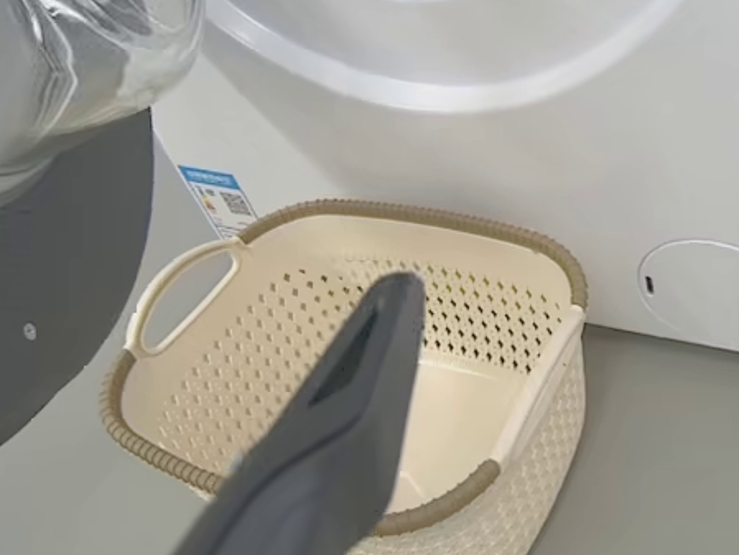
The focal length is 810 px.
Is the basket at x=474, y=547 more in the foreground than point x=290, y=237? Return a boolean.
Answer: true
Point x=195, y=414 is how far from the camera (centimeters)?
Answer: About 60.1 cm.
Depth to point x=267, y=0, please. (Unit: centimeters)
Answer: About 54.3 cm.
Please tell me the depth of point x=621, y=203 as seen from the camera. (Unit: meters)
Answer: About 0.466 m.
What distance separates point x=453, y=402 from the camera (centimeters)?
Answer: Roughly 59.0 cm from the viewpoint.
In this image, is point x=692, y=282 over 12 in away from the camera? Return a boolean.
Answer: true
